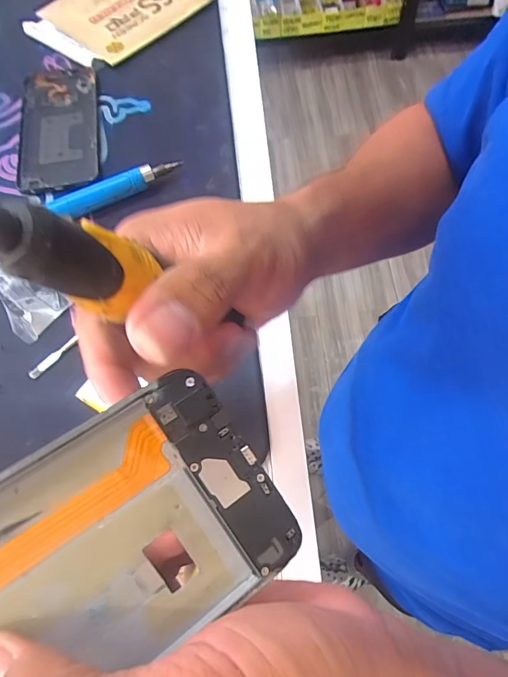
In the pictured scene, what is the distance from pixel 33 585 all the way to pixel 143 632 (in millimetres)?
34

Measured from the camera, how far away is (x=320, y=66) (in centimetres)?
216.9

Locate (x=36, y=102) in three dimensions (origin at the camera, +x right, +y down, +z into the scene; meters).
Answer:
(-0.222, -0.239, 0.470)

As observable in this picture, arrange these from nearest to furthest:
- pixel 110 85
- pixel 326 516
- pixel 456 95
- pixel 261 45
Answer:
pixel 456 95
pixel 110 85
pixel 326 516
pixel 261 45

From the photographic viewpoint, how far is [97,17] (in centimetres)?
52.9

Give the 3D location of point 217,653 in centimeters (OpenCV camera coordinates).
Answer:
(-0.9, 8.0, 9.8)

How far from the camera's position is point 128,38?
50.8cm

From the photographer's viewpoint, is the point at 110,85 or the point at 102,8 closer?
the point at 110,85

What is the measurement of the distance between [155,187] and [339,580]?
108.9cm

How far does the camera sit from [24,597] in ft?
0.36

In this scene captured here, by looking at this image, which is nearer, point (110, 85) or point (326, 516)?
point (110, 85)

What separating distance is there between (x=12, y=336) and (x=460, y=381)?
1.053 ft

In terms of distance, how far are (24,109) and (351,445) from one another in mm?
473

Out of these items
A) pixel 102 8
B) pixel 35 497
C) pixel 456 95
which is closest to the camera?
pixel 35 497

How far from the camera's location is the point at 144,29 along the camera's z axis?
51.6 centimetres

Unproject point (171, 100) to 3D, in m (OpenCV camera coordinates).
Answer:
(-0.084, -0.242, 0.466)

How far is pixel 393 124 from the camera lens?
0.35m

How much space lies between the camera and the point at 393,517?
257 millimetres

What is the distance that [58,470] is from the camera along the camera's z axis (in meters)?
0.12

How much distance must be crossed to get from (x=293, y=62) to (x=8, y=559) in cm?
254.4

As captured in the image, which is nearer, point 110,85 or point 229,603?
point 229,603

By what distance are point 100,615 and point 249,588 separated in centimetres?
4.4

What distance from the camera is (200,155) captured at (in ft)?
1.38
